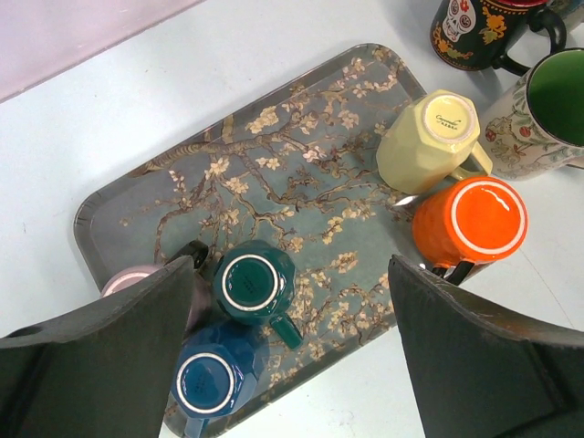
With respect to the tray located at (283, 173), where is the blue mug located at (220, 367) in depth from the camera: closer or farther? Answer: Closer
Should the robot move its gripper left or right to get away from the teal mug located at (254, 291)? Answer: Right
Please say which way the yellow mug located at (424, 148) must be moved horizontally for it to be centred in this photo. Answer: Left
